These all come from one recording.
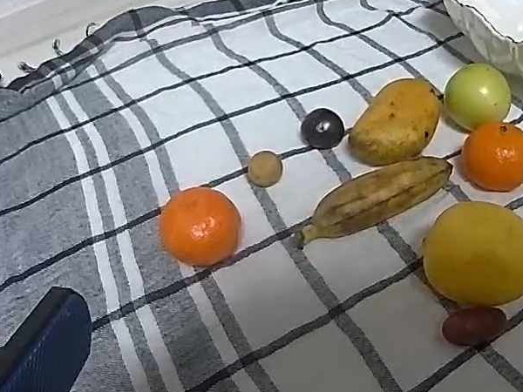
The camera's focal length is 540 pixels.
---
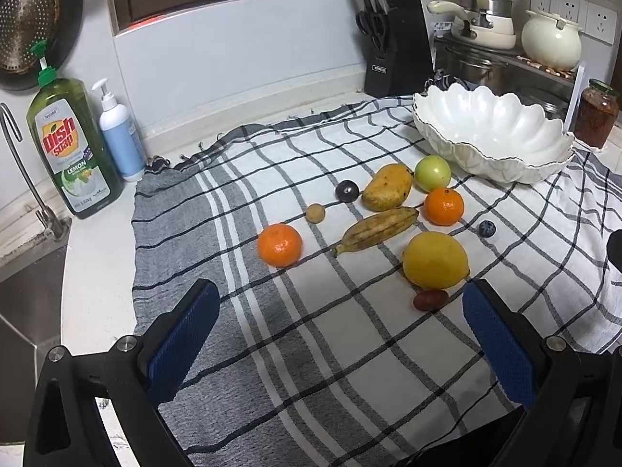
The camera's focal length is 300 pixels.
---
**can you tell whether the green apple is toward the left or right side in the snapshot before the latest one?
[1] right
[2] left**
[1]

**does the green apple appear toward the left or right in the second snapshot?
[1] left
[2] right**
[2]

